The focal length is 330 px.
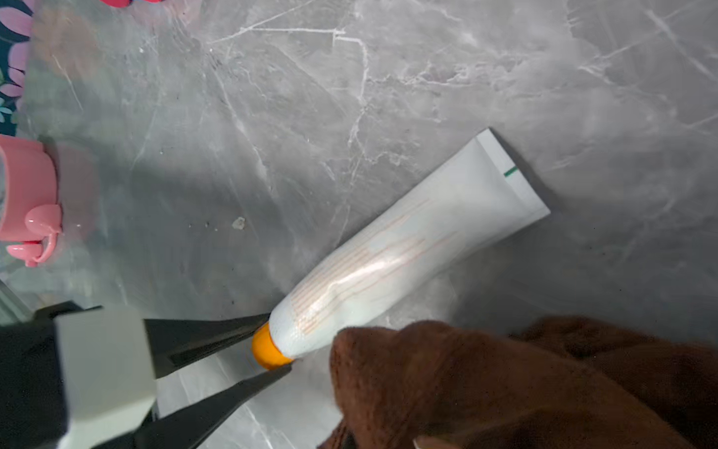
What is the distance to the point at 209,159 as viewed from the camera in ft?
0.888

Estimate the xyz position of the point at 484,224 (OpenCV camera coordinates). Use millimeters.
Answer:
(60, 0, 157)

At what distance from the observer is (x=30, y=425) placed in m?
0.085

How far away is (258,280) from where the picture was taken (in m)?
0.234

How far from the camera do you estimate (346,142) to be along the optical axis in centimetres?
20.6

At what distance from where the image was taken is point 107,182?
0.354 metres

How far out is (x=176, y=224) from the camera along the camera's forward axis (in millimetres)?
287

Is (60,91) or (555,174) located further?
(60,91)

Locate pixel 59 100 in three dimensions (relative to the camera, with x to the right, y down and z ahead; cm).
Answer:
(-37.7, -14.5, 43.0)

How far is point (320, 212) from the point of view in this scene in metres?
0.212

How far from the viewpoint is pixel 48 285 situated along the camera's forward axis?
414mm

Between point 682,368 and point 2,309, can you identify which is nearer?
point 682,368

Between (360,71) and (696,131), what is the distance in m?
0.160

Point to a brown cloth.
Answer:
(574, 420)

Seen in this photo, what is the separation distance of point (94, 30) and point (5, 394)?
44.4 cm

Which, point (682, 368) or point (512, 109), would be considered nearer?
point (682, 368)

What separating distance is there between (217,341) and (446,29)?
0.205 metres

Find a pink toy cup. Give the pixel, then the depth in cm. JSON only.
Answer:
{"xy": [18, 198], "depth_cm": 38.5}

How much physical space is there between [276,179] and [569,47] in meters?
0.178
